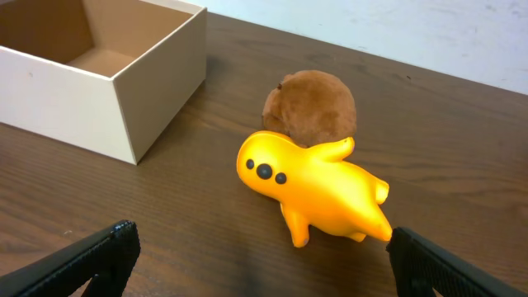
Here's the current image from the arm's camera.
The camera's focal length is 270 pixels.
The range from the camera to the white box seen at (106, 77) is 20 centimeters.
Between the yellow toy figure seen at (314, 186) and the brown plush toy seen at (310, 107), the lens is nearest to the yellow toy figure.
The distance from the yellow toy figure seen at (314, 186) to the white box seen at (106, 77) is 18 centimeters.
